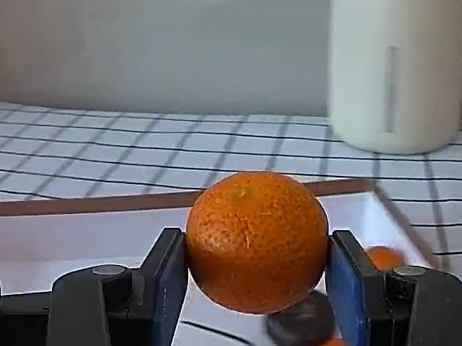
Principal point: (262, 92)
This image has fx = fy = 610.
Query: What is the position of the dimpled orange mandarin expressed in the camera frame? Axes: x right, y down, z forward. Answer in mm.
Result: (0, 33, 140)
